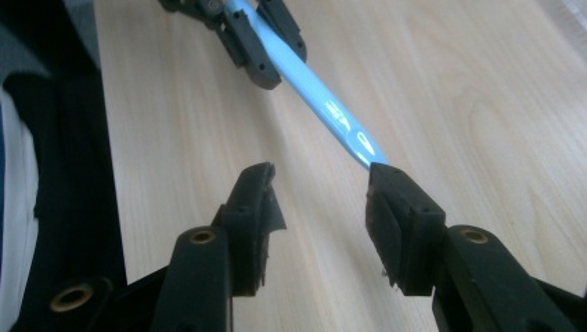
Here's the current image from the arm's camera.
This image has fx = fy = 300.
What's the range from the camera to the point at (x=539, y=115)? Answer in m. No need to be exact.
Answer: Roughly 0.22 metres.
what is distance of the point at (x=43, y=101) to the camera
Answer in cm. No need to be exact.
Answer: Roughly 27 centimetres.
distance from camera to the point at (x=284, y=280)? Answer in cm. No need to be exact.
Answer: Roughly 18 centimetres.
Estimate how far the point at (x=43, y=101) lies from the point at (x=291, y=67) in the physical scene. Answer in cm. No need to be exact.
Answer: Roughly 26 centimetres.
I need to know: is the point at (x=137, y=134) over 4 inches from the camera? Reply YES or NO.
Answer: YES.
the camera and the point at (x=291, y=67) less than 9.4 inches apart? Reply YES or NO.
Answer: YES.
